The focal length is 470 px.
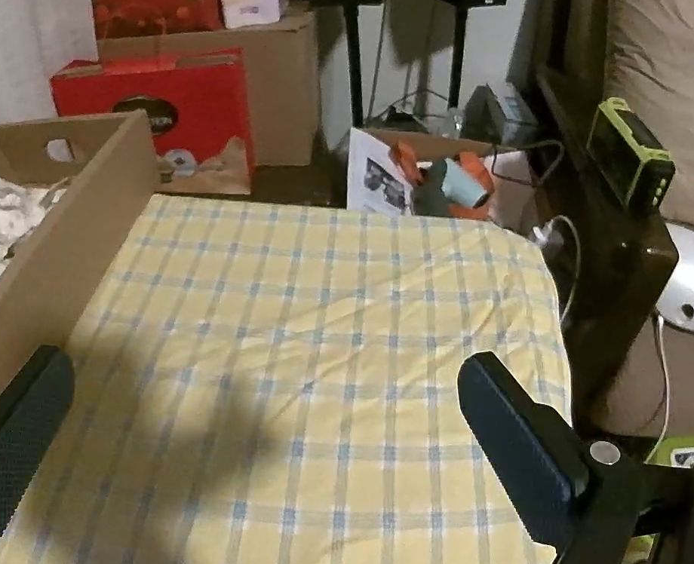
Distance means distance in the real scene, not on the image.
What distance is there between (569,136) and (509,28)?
18.72 inches

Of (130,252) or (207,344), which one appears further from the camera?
(130,252)

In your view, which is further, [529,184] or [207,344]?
[529,184]

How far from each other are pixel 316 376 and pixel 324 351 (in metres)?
0.023

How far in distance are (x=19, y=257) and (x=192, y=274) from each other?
15.7 centimetres

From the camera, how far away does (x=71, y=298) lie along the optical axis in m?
0.321

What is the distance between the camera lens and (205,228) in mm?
430

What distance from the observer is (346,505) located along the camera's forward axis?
26.0 centimetres

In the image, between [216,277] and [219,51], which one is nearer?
[216,277]

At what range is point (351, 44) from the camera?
0.831 metres

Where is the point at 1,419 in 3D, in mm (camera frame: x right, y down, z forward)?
(-61, 28, 65)

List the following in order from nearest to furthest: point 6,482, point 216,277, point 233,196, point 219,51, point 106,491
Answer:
point 6,482 → point 106,491 → point 216,277 → point 219,51 → point 233,196

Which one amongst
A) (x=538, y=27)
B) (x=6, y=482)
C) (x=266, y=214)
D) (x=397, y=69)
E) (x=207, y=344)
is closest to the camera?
(x=6, y=482)

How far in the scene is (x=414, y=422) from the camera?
30.4 cm

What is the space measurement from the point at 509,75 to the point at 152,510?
117.4 cm

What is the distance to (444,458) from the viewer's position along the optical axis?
28.5 centimetres

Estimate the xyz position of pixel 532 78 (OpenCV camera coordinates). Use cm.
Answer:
(45.7, -45.5, 95.4)

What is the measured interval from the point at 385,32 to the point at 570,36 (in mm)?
447

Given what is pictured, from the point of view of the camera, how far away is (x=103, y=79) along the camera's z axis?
590 millimetres

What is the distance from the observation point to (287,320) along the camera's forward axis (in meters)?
0.360

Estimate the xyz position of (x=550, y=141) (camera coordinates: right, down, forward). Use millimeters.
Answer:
(402, -253, 806)

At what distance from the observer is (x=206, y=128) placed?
671 mm

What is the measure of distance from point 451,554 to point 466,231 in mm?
297
